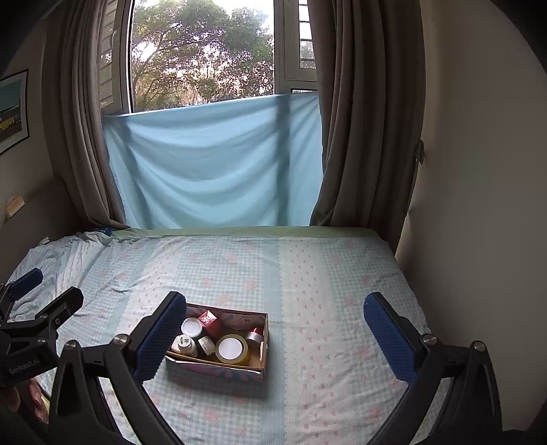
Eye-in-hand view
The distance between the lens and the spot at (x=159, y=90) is 819 mm.
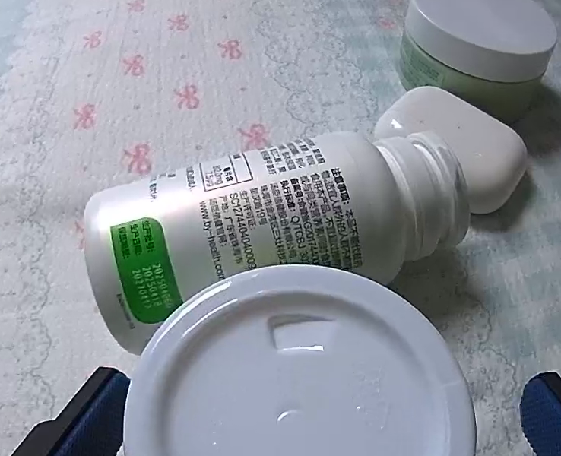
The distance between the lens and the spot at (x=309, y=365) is 85 mm.
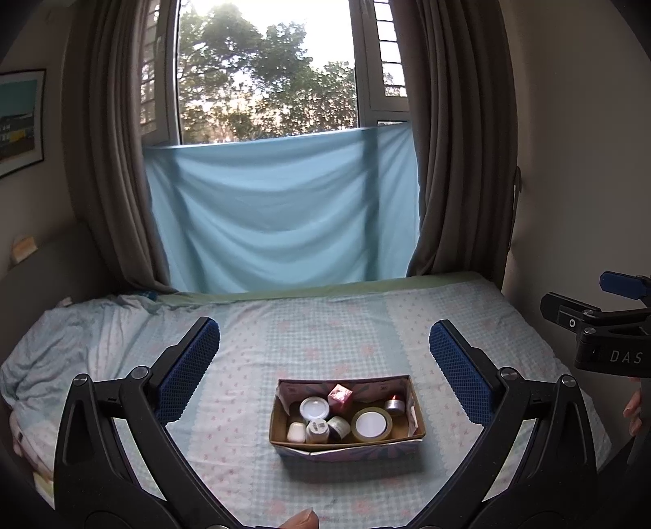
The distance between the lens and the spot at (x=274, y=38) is 810 mm.
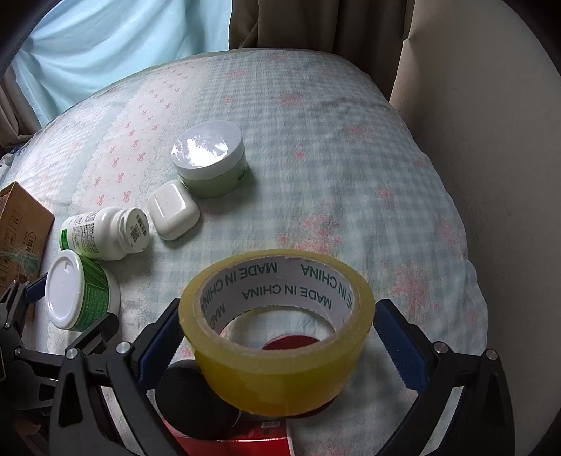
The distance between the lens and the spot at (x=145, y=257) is 173 mm.
